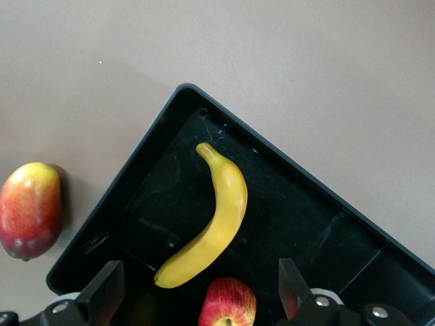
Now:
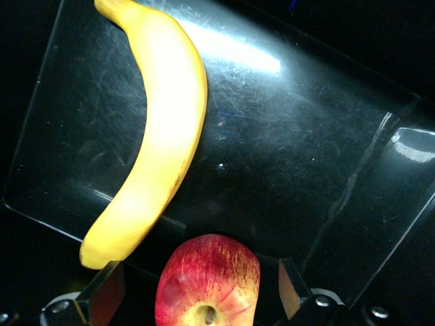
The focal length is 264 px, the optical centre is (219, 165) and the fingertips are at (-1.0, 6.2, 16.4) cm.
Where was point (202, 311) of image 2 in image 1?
[224, 321]
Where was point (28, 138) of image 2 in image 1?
[134, 203]
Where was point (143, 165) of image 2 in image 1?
[208, 240]
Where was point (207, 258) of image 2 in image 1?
[232, 293]
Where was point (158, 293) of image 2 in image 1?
[204, 308]
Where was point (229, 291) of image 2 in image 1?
[242, 313]
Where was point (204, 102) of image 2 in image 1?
[245, 210]
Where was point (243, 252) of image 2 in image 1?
[249, 291]
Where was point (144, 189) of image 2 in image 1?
[205, 252]
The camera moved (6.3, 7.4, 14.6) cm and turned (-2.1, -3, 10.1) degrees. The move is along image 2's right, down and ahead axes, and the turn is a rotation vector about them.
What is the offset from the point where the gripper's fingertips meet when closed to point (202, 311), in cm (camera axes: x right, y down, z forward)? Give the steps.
Match in image 1: (224, 321)
Lens distortion: small
Corrected for the turn = (224, 321) rotated by (2.1, 3, -10.1) degrees = (264, 305)
Parallax in x = 264 − 202 = 62 px
Pixels from centre = 264 − 219 = 45 px
Depth = (focal length × move right − pixels from centre × move ahead) / parallax = (264 × 6.3 − 45 × 14.6) / 62 = (1663.2 − 657) / 62 = 1006.2 / 62 = 16.2 cm
Right of the camera = (x − centre x) × depth / focal length = (202 − 219) × 16.2 / 264 = -1.0 cm
Down from the camera = (y − centre y) × depth / focal length = (311 − 165) × 16.2 / 264 = 9.0 cm
From the fingertips = (right, down, depth) − fingertips = (-1.0, 9.0, 16.2) − (-1.0, 6.2, 16.4) = (0.0, 2.8, -0.2) cm
If I closed now, would that point be between the fingertips? no
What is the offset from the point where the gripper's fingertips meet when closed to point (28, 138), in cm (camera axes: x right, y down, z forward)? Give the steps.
Match in image 1: (134, 203)
Lens distortion: small
Corrected for the turn = (134, 203) rotated by (2.1, 3, -10.1) degrees = (156, 206)
Parallax in x = 156 − 28 = 128 px
Pixels from centre = 156 − 219 = -63 px
Depth = (focal length × move right − pixels from centre × move ahead) / parallax = (264 × 6.3 − (-63) × 14.6) / 128 = (1663.2 − (-919.8)) / 128 = 2583 / 128 = 20.2 cm
Right of the camera ≈ -14.8 cm
Down from the camera ≈ -2.2 cm
From the fingertips = (right, down, depth) − fingertips = (-14.8, -2.2, 20.2) − (-1.0, 6.2, 16.4) = (-13.8, -8.4, 3.8) cm
If I closed now, would that point be between the fingertips? no
